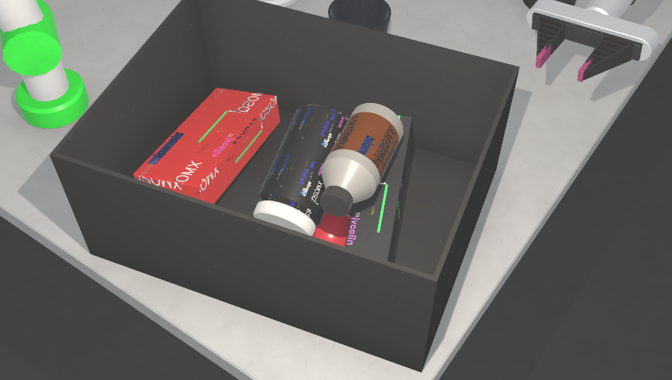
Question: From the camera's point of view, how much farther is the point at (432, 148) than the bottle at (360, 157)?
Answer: Close to 23.4 cm.

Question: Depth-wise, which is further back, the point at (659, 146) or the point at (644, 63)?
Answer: The point at (659, 146) sits farther back.

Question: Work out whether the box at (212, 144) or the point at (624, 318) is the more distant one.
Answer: The point at (624, 318).

